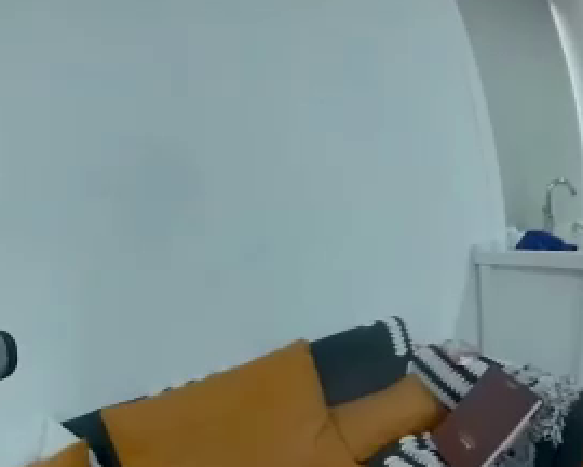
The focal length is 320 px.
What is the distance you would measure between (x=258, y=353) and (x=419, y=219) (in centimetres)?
70.1

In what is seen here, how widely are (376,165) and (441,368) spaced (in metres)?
0.645

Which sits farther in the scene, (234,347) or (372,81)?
(372,81)

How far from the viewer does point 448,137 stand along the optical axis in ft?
3.898

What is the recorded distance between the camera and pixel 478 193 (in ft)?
4.027

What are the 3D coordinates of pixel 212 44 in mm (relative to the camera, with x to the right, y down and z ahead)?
(-212, -544, 911)

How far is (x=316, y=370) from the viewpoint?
0.763m

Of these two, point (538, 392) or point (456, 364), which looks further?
point (456, 364)

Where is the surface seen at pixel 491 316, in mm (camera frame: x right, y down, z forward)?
(781, 281, 1136)

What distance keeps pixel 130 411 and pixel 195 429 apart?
168 mm

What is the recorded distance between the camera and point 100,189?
2.514ft

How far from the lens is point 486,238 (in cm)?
122.7

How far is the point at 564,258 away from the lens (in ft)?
2.810

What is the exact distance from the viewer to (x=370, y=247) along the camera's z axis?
40.23 inches

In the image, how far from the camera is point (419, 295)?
1.082 m

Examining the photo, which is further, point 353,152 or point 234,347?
point 353,152

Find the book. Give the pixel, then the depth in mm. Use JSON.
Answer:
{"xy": [489, 424], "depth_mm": 558}

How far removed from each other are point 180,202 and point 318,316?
1.638 feet
